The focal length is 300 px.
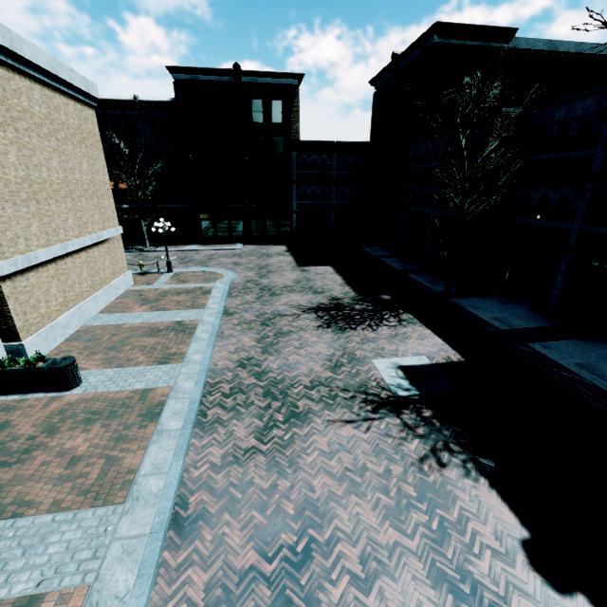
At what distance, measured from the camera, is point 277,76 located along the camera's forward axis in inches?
1059

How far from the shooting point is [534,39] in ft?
65.9

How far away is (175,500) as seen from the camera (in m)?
6.05

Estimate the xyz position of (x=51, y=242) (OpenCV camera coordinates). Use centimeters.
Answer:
(-975, -237, 1175)

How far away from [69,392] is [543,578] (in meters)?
11.7

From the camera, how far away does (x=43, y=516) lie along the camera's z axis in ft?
18.4

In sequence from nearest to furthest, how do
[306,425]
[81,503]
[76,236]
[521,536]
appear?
[521,536]
[81,503]
[306,425]
[76,236]

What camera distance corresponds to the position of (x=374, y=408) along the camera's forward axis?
856 cm

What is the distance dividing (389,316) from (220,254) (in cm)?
1812

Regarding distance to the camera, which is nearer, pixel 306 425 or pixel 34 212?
pixel 306 425

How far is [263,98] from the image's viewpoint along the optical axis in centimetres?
2758

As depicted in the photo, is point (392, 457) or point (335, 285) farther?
point (335, 285)

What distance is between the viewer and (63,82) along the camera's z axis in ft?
42.0

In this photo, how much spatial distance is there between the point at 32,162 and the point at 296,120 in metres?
23.2

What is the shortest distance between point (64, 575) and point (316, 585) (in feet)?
12.9

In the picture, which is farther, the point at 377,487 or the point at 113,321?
the point at 113,321

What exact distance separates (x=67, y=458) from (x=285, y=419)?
500 centimetres

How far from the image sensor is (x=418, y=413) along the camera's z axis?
838cm

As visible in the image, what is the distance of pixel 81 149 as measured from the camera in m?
14.1

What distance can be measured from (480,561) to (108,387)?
391 inches

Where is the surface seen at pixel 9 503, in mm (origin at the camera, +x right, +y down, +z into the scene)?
(-5686, 3867, 5879)

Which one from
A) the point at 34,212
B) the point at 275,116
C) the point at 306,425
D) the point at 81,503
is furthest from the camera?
the point at 275,116

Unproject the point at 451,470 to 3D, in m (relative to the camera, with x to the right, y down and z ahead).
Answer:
(3.27, 3.69, 6.69)
